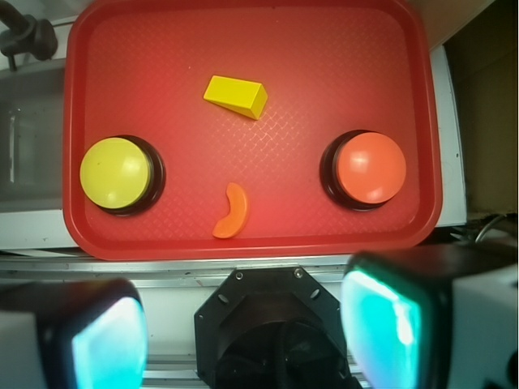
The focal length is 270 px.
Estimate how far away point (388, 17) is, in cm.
30.1
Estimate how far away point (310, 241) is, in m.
0.280
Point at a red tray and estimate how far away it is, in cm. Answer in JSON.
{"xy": [323, 97], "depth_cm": 29.4}
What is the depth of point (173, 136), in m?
0.290
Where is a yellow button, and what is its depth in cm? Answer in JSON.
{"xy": [116, 172], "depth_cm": 25.1}
